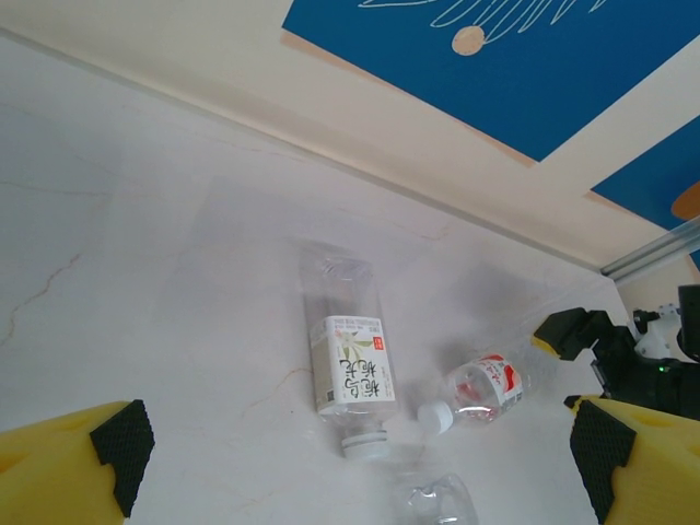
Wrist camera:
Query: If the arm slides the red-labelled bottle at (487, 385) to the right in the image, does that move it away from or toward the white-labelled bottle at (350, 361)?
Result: away from
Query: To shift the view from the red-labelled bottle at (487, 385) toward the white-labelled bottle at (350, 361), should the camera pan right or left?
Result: left
